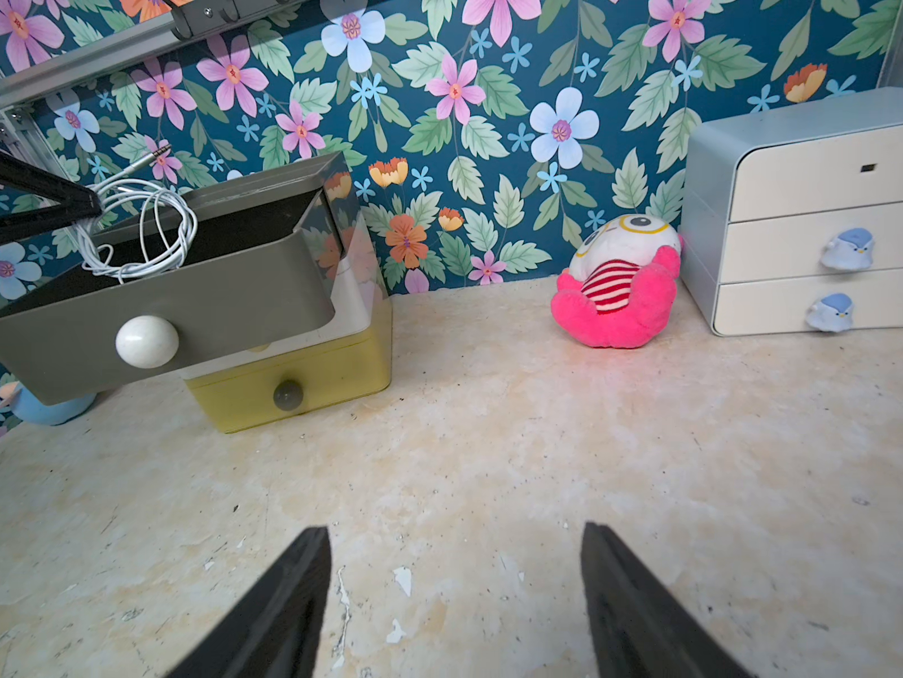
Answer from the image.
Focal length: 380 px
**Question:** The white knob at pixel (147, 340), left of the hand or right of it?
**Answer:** left

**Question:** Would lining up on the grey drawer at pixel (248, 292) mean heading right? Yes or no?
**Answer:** no

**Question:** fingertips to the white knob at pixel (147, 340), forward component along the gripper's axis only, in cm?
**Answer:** 12.8

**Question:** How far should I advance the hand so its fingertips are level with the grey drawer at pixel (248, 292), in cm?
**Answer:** 15.4

